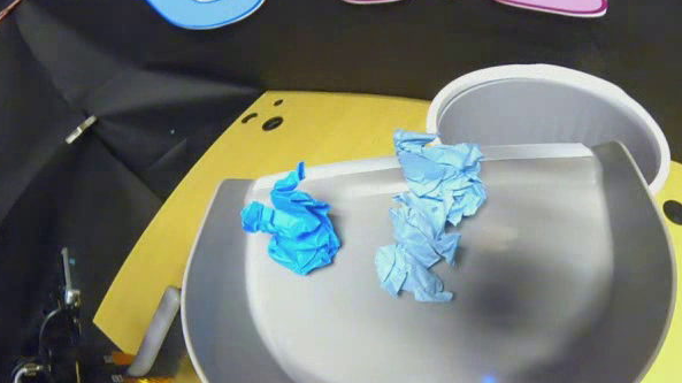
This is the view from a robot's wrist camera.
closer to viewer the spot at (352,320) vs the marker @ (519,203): No marker in view.
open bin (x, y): (545,106)
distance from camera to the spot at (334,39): 61.9 cm.
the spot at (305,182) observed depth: 20.0 cm.
